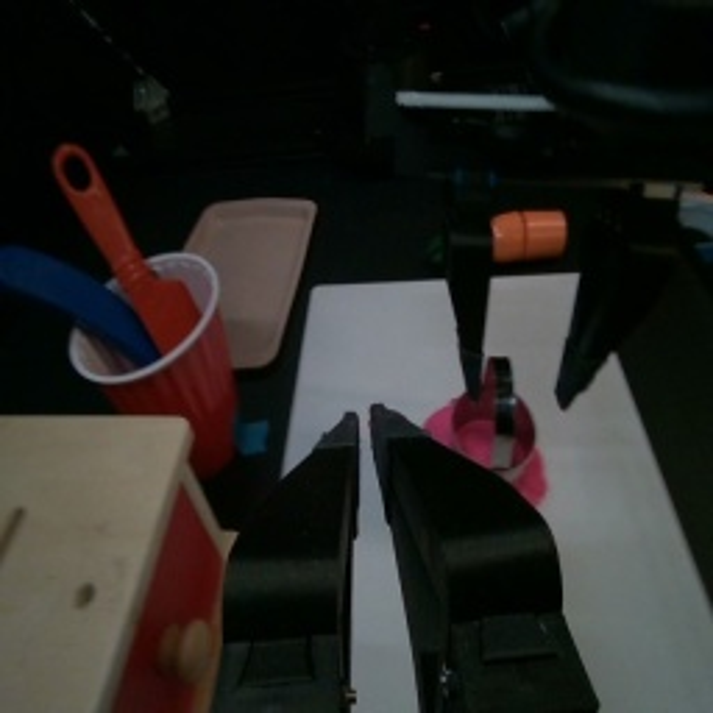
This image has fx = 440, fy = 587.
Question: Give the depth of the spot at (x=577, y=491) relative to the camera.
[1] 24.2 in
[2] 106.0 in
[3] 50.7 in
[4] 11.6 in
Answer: 4

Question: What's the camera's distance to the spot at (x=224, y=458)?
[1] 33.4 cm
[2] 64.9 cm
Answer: 1

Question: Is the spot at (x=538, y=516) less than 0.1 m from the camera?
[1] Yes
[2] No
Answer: 1

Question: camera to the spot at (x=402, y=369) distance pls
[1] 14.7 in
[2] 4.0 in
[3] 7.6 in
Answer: 1

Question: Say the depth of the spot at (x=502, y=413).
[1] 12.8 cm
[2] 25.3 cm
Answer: 2

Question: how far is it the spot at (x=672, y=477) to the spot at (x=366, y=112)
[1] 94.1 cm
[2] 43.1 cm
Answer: 2

